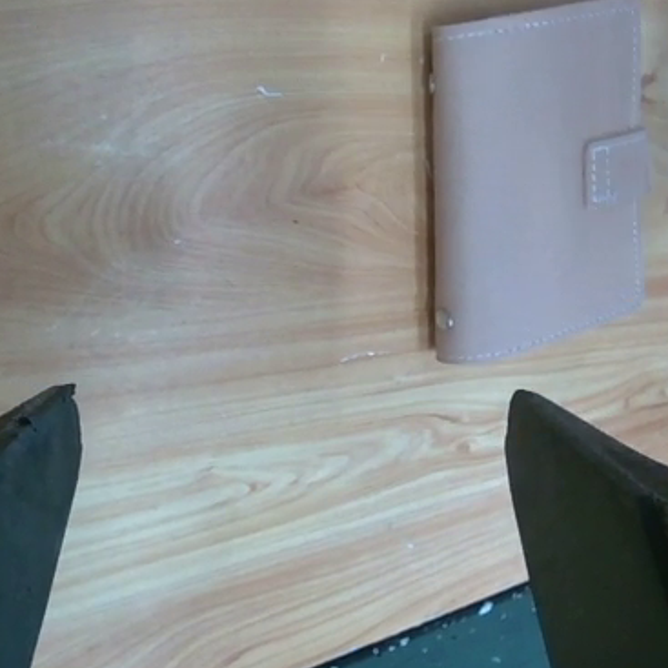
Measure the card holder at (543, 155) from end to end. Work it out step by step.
True size ≈ 10.9 cm
Opposite edges: (538, 11), (545, 342)
Apparent size = √((545 - 538)² + (342 - 11)²) = 331 px
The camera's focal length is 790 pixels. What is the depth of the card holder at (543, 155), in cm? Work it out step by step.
Distance from the camera = focal length × true size / apparent size = 790 × 10.9 / 331 = 26.0 cm
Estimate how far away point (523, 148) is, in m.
0.25
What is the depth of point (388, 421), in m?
0.27
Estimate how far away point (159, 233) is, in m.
0.20
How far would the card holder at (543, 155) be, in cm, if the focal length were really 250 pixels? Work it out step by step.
Distance from the camera = focal length × true size / apparent size = 250 × 10.9 / 331 = 8.2 cm
